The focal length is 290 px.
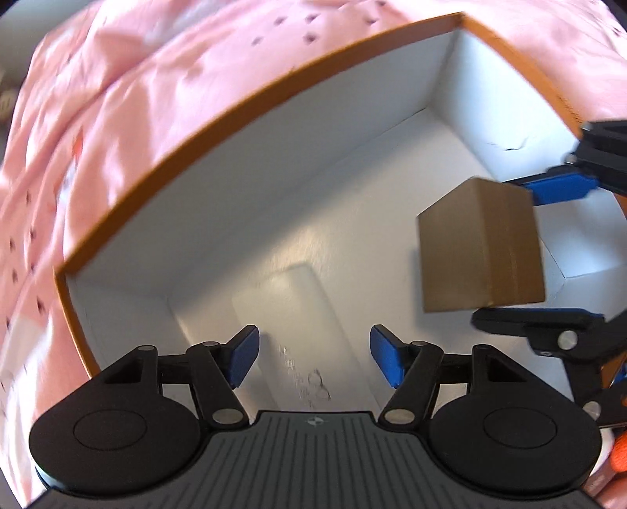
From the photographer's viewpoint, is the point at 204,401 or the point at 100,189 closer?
the point at 204,401

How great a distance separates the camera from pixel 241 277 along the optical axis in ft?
0.682

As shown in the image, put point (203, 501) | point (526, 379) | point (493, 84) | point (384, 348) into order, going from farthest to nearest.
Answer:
point (493, 84) → point (384, 348) → point (526, 379) → point (203, 501)

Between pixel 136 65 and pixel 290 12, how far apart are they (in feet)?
0.843

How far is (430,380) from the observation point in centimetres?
7.5

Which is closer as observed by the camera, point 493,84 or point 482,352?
point 482,352

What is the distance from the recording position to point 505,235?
114 mm

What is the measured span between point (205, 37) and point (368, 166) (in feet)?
1.022

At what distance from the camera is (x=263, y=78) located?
214 mm

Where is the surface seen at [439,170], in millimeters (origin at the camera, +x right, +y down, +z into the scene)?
(108, -79, 228)

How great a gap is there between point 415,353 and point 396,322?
0.343 ft

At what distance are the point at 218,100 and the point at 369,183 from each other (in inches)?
5.94

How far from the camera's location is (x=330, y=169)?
9.01 inches

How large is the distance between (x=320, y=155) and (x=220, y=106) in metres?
0.102

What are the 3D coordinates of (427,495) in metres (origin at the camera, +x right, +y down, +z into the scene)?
(0.020, 0.042, 0.037)

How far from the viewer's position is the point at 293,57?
217 mm

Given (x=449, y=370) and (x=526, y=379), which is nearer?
(x=526, y=379)

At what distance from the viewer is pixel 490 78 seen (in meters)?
0.154

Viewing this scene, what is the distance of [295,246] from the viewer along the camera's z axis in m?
0.216

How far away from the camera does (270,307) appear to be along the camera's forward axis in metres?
0.200

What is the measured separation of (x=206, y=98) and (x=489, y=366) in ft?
0.928

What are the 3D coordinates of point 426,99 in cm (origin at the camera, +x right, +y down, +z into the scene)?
(10.3, -15.0, 22.6)

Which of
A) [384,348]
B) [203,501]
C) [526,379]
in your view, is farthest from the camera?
[384,348]
